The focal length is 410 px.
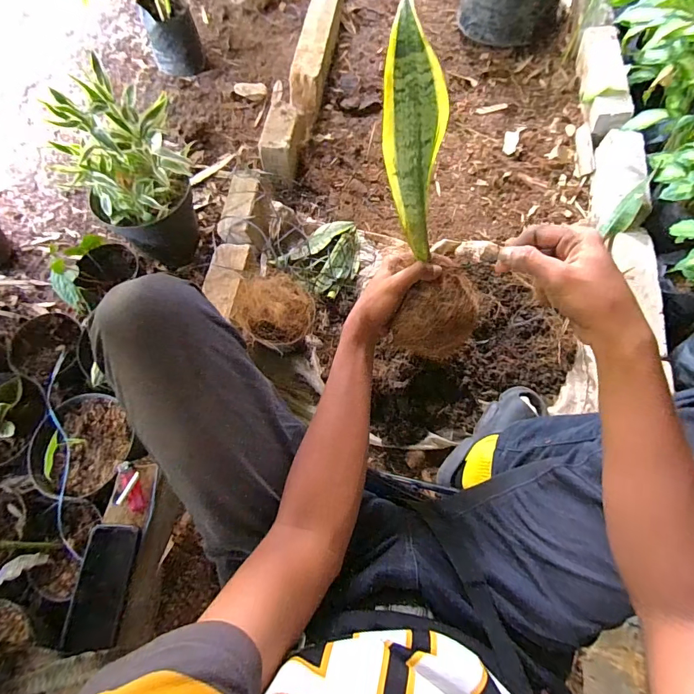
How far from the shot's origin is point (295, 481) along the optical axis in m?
0.426

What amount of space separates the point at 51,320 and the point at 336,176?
2.570 ft

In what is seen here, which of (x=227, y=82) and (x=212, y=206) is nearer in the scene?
(x=212, y=206)

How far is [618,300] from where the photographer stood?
318 millimetres

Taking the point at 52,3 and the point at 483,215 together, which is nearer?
the point at 483,215

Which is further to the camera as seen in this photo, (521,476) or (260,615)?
(521,476)

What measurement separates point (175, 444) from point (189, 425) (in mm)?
24

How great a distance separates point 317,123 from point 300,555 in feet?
4.017

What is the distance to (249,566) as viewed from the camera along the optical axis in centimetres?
34.5

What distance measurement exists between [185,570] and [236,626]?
0.566 m

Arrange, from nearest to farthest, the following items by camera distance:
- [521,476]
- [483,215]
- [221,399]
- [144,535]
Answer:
[221,399] < [521,476] < [144,535] < [483,215]

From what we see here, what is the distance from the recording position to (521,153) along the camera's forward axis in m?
1.165

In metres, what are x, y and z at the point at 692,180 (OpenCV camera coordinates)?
(0.688, -0.333, 0.813)

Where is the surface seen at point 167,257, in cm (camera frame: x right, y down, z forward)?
(-45.2, -22.5, 102.7)

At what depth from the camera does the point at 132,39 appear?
1367 millimetres

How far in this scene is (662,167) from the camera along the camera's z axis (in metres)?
0.857

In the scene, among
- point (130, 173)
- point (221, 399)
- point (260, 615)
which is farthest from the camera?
point (130, 173)

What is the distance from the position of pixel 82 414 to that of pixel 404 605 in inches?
26.30

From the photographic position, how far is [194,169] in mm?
1131

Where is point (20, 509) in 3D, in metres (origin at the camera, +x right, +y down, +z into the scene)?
(-0.559, 0.279, 0.699)

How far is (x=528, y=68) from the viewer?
132.2 cm

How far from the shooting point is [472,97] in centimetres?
127.9

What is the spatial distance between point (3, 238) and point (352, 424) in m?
1.065
